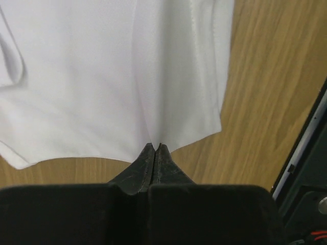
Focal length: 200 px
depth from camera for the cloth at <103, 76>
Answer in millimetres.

Roughly 172 millimetres.

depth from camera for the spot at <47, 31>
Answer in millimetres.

Roughly 158 millimetres.

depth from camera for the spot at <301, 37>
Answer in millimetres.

Roughly 161 millimetres.

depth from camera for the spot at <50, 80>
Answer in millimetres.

Roughly 173 millimetres.

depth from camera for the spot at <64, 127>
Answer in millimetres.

Roughly 192 millimetres.

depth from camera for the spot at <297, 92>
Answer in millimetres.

Roughly 180 millimetres.

